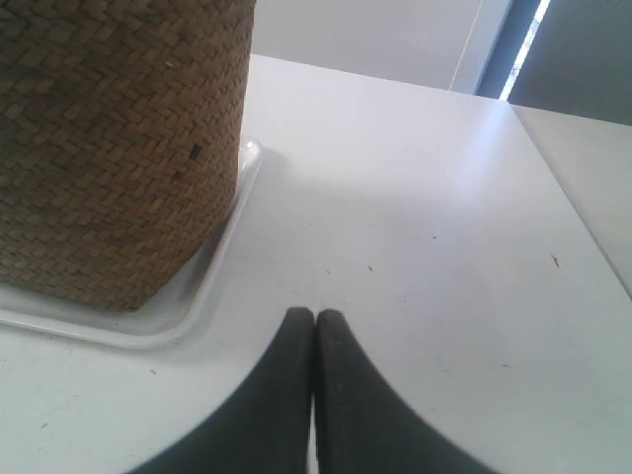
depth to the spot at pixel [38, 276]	269mm
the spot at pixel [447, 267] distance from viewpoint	393mm
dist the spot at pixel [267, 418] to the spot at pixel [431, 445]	23mm
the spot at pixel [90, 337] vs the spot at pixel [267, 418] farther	the spot at pixel [90, 337]
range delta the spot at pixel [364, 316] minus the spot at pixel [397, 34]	-718mm
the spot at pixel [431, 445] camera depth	65mm
